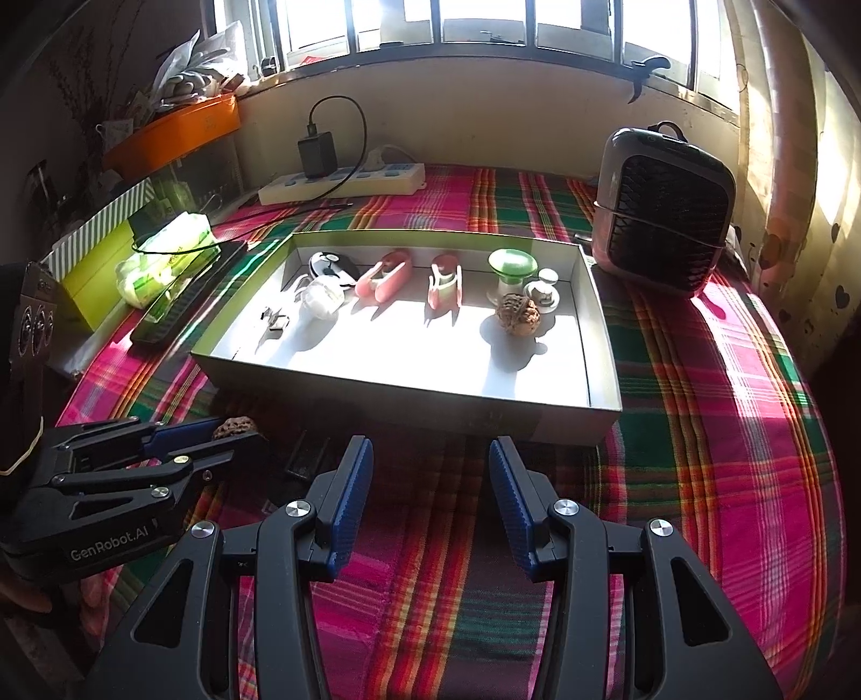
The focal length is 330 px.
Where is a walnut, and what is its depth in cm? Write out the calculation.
Pixel: (518, 314)
Endpoints: (498, 305), (538, 325)
Size in the image = sqrt((538 - 498)^2 + (325 - 305)^2) = 45 px
Actual size ≈ 2.8 cm
Depth = focal length * actual size / size in the image = 330 * 2.8 / 45 = 20.5 cm
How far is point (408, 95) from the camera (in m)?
0.397
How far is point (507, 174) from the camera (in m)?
0.444
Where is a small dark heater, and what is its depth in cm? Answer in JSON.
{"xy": [665, 202], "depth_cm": 17.9}
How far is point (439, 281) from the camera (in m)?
0.227
